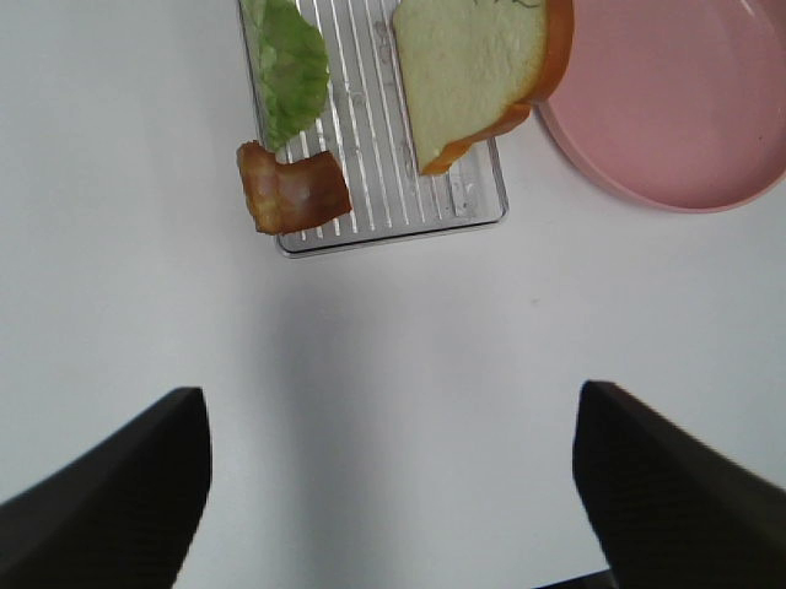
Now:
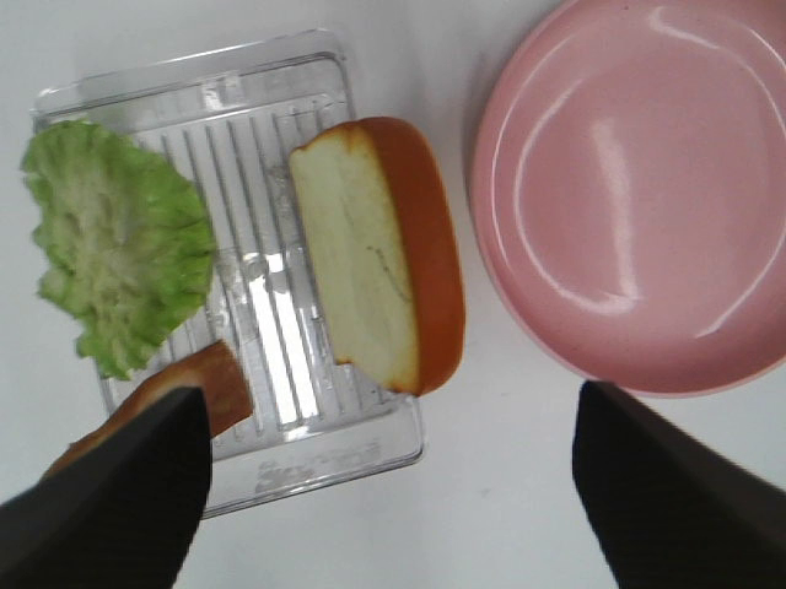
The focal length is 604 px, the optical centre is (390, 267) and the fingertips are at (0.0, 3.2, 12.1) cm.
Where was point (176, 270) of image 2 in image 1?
[300, 88]
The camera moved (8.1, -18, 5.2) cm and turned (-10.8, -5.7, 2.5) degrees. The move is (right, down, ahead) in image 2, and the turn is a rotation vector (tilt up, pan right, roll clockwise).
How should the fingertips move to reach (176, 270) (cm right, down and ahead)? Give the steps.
Same point in image 1: (300, 88)
Lens distortion: small
Corrected for the turn = (300, 88) rotated by (10.8, 5.7, -2.5) degrees = (345, -39)
Parallax in y = -39 − 270 = -309 px
Pixels from centre = -39 − 267 = -306 px
Depth = (focal length × move down − pixels from centre × move ahead) / parallax = (604 × (-18) − (-306) × 5.2) / (-309) = (-10872 − (-1591.2)) / (-309) = -9280.8 / (-309) = 30.0 cm
Right of the camera = (x − centre x) × depth / focal length = (176 − 390) × 30.0 / 604 = -10.6 cm
Down from the camera = (y − centre y) × depth / focal length = (270 − 267) × 30.0 / 604 = 0.1 cm
Offset = (right, down, depth) − fingertips = (-10.6, 0.1, 30.0) − (0.0, 3.2, 12.1) = (-10.6, -3.1, 17.9) cm
Between the fingers? no
